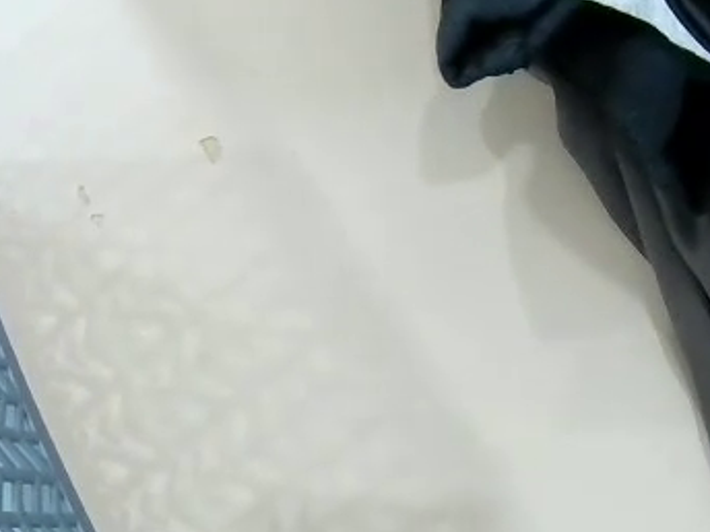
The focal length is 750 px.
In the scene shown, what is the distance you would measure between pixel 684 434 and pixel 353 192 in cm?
14.6

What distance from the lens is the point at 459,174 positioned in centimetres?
27.0

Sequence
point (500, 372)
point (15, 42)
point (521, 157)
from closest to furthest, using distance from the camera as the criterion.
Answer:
point (500, 372), point (521, 157), point (15, 42)

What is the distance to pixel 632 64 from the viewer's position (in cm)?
18.3

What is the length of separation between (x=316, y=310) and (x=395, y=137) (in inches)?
2.84

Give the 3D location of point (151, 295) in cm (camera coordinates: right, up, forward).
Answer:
(-7.9, -1.0, 28.2)

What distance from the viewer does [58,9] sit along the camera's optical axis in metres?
0.339

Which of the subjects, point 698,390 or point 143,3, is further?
point 143,3

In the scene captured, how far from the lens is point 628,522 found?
22.4 cm

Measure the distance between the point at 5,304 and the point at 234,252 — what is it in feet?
0.353

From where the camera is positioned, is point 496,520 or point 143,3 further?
point 143,3

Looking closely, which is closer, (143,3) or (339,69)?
(339,69)

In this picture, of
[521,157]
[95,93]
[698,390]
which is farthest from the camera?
[95,93]

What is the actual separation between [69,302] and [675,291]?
22.9 centimetres

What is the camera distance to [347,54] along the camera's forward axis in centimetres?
29.5

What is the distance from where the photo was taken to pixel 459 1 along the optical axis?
0.686 ft

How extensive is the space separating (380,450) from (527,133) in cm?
12.8

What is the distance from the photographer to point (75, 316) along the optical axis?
287mm

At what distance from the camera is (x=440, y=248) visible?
0.865 ft

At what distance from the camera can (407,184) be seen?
273 millimetres

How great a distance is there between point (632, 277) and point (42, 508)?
22.3 cm

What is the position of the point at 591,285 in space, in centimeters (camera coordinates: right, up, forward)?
(8.2, -0.6, 24.9)

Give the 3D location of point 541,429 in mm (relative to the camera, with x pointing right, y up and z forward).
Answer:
(62, -54, 239)
